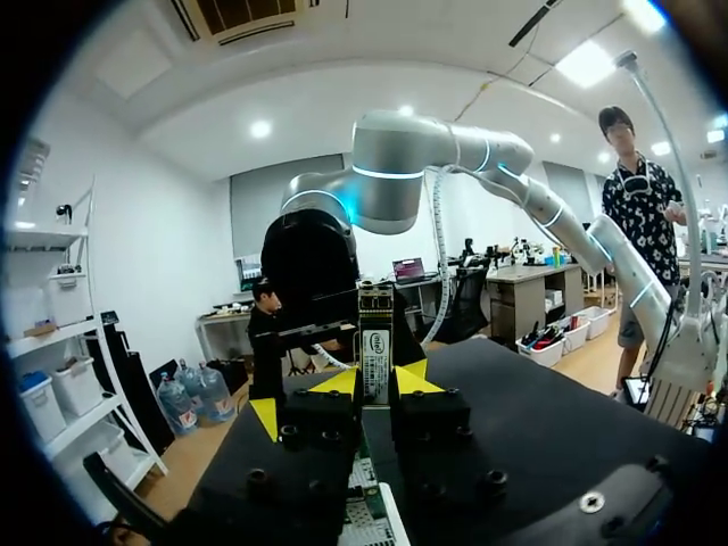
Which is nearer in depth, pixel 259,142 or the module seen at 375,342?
The nearer one is the module seen at 375,342.
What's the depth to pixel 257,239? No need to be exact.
Estimated at 2.9 metres.
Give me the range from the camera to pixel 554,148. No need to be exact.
Around 2.6 metres.
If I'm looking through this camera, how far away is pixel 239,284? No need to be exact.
I'd say 3.0 metres.
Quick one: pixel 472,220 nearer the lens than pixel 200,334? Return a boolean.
False
